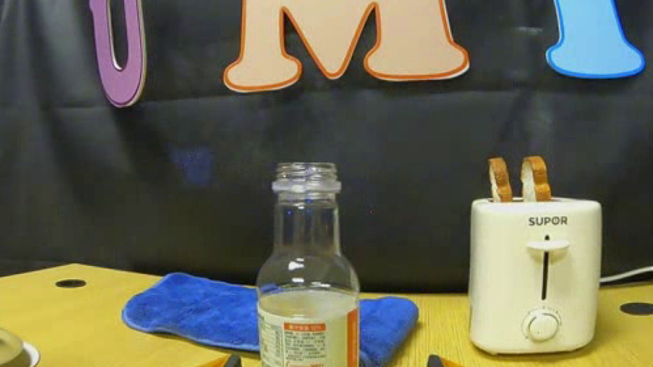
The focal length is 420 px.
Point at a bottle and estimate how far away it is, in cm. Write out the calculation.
Position in the image: (308, 279)
Opposite edges: (258, 304), (357, 304)
Size in the image = 357 - 258 = 99 px
True size ~ 5.7 cm
Distance from the camera = focal length * true size / size in the image = 420 * 5.7 / 99 = 24.2 cm
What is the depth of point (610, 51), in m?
0.523
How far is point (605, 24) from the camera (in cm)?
52.1
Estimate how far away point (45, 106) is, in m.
0.752
